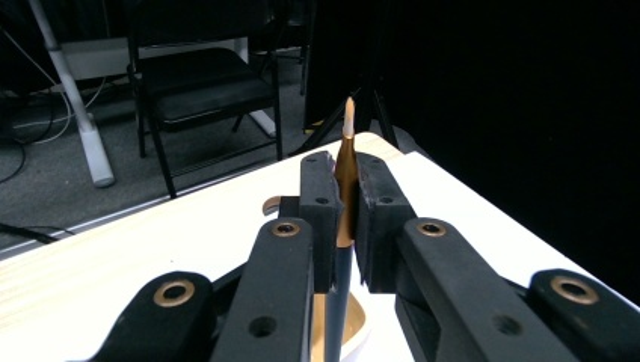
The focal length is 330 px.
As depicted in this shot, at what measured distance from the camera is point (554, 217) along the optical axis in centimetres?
88.9

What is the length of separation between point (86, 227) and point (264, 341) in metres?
1.29

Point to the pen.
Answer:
[347,128]

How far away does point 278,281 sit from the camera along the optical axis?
5.8 cm

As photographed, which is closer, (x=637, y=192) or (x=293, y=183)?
(x=293, y=183)

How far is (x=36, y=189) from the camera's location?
1.17 m

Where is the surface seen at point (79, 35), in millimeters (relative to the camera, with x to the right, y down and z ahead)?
(-912, -553, 1235)

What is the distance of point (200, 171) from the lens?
4.352ft

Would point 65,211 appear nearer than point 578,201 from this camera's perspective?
No

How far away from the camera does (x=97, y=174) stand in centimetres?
120.1

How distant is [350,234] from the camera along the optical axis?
10.5 centimetres

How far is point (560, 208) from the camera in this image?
86.7cm

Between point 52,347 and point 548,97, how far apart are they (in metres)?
1.05

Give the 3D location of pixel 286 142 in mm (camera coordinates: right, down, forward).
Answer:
(-151, -177, 1533)

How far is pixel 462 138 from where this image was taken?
110.9cm

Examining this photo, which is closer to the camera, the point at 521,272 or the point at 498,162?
the point at 521,272

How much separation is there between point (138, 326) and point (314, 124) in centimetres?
151.4

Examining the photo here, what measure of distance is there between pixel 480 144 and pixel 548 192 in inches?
9.65
